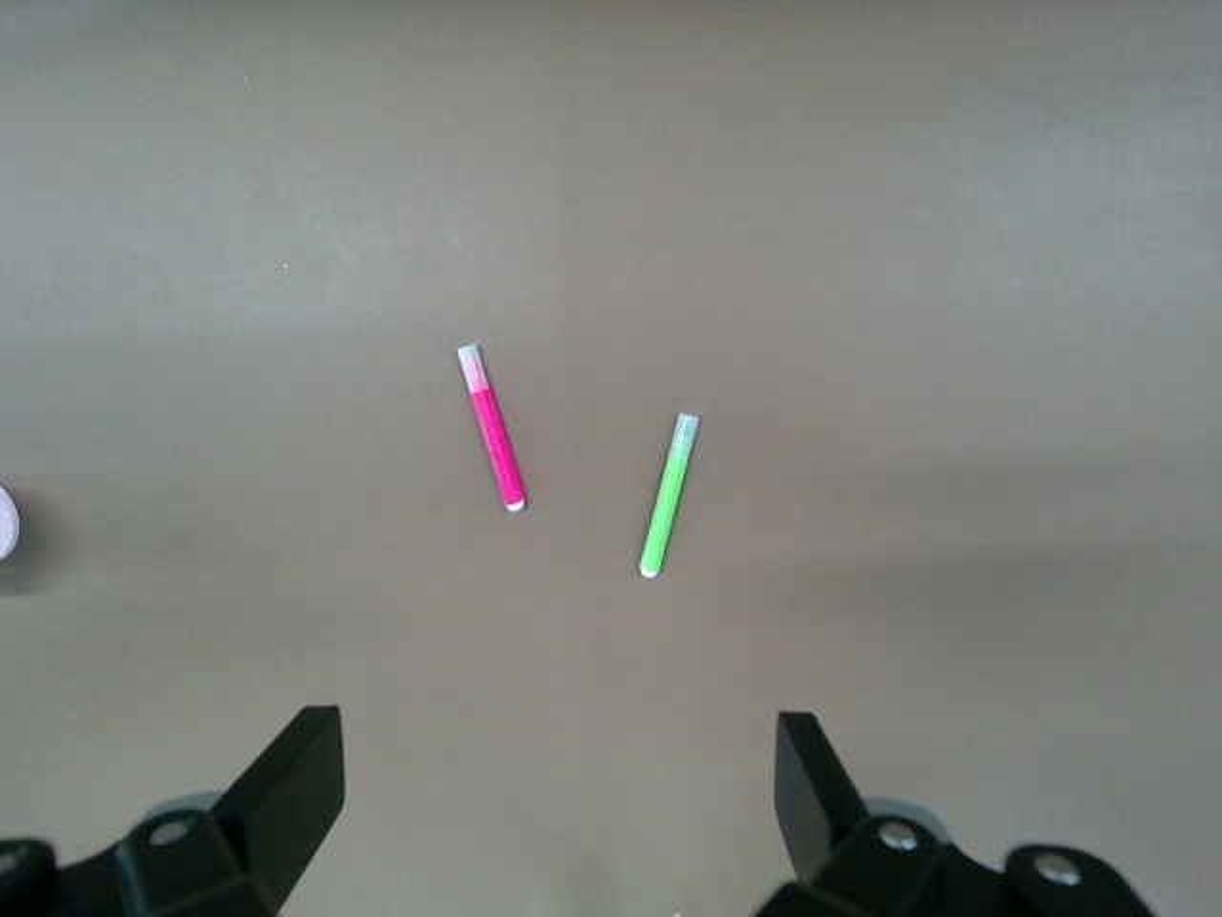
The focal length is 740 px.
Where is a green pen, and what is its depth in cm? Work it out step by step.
Position in the image: (684, 428)
Opposite edges: (648, 575), (689, 416)
Size in the image = √((689 − 648)² + (575 − 416)²) = 164 px
Real size ≈ 13.0 cm
Distance from the camera = focal length × real size / size in the image = 740 × 13.0 / 164 = 58.7 cm
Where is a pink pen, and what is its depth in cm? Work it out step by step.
Position in the image: (468, 354)
Opposite edges: (466, 346), (517, 508)
Size in the image = √((517 − 466)² + (508 − 346)²) = 170 px
Real size ≈ 13.1 cm
Distance from the camera = focal length × real size / size in the image = 740 × 13.1 / 170 = 57.0 cm
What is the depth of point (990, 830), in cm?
61.9
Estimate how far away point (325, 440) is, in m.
0.587
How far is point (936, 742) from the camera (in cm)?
60.7
